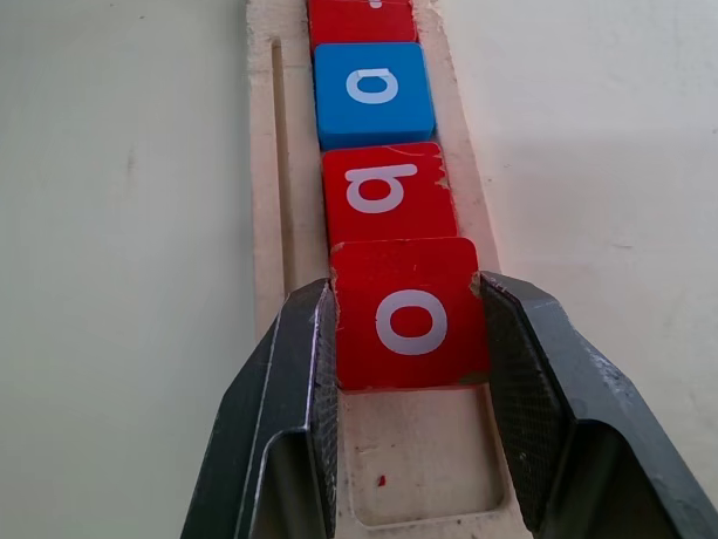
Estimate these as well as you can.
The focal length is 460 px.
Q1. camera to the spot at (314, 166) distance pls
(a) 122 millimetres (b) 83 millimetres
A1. (a) 122 millimetres

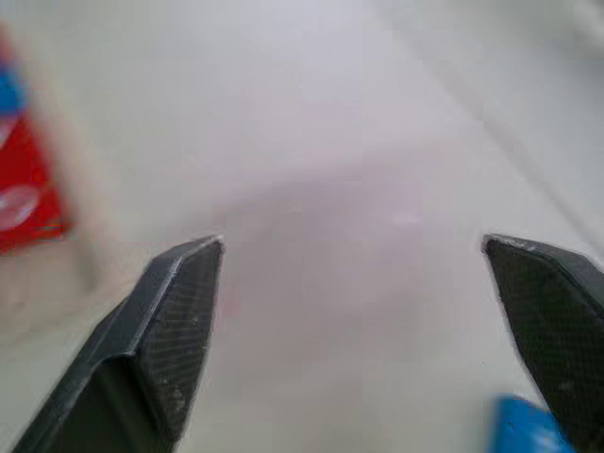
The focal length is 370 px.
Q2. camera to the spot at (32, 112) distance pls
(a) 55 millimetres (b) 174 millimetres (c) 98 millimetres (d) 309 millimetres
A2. (b) 174 millimetres

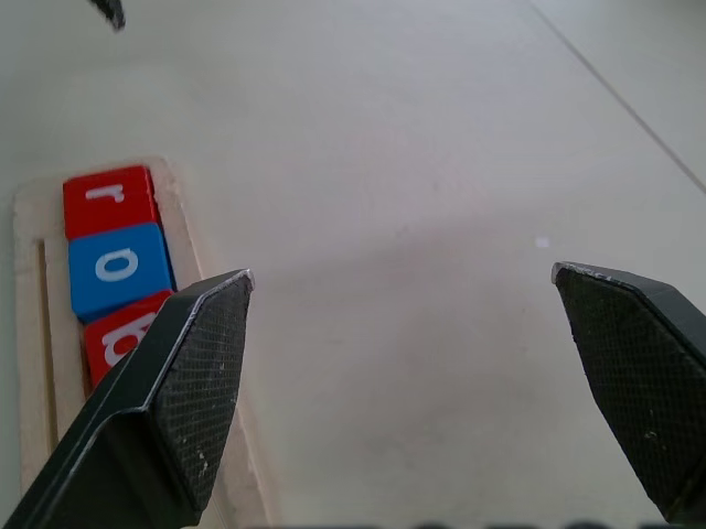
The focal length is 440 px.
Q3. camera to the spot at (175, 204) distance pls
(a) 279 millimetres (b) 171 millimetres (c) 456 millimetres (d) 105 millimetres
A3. (b) 171 millimetres

